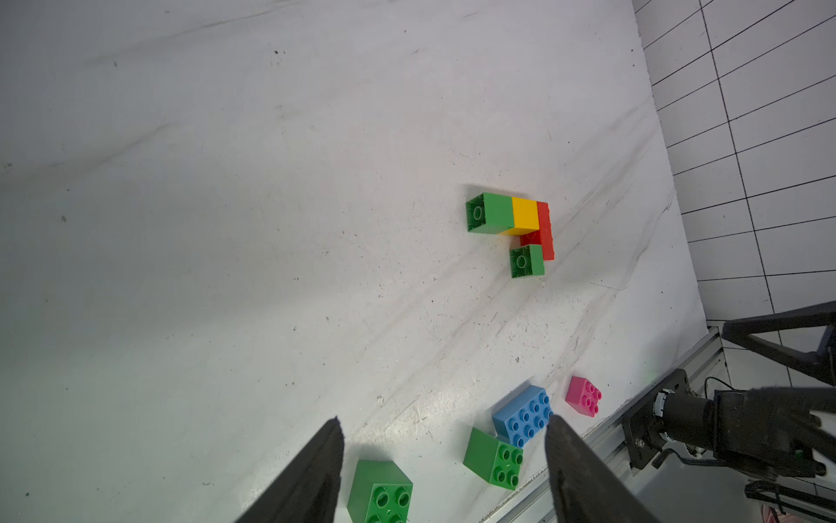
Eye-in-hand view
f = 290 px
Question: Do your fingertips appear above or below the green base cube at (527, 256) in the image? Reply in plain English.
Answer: In the image, the fingertips are below the green base cube at (527, 256).

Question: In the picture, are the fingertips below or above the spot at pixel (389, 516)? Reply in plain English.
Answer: In the picture, the fingertips are above the spot at pixel (389, 516).

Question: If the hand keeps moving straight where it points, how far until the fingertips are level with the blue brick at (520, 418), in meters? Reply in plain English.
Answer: Measured along the approach axis, the fingertips are short of the blue brick at (520, 418) by 0.135 meters.

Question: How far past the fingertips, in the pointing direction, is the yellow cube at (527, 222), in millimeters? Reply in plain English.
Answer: Only counting the approach direction, the yellow cube at (527, 222) is forward of the fingertip plane by 242 millimeters.

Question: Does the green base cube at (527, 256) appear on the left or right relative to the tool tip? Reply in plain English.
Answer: To grasp the green base cube at (527, 256), the jaws have to slide right.

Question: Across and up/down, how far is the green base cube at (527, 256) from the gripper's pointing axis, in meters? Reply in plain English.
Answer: In the gripper frame, pointing the fingers straight at the green base cube at (527, 256) calls for a shift of 0.105 meters to the right and 0.053 meters down.

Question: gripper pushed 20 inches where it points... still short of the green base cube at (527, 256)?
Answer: No

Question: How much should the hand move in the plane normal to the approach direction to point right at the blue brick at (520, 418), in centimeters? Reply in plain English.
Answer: The in-plane displacement from the gripper axis to the blue brick at (520, 418) amounts to 8.8 centimeters to the right and 17.4 centimeters down.

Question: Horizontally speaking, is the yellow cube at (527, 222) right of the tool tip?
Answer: Yes

